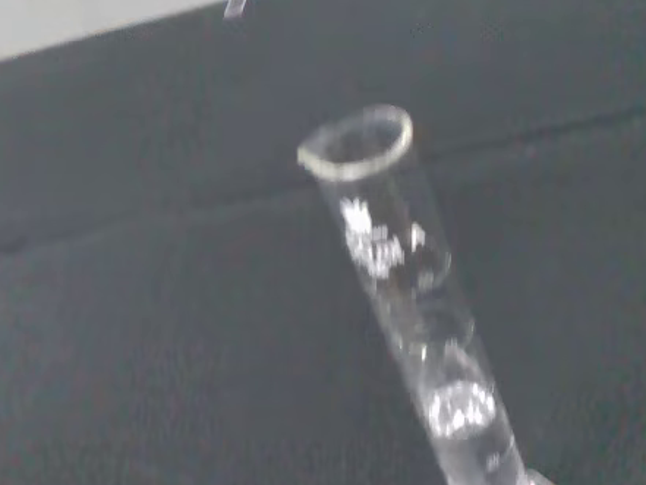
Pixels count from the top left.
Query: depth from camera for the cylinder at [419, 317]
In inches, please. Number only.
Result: 9.7
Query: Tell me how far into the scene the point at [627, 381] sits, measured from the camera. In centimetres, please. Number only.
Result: 38.0
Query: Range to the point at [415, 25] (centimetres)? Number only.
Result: 68.5
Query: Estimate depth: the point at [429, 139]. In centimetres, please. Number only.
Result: 56.4
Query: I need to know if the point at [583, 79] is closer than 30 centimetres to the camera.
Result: No
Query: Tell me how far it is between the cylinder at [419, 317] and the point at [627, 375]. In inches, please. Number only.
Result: 6.9
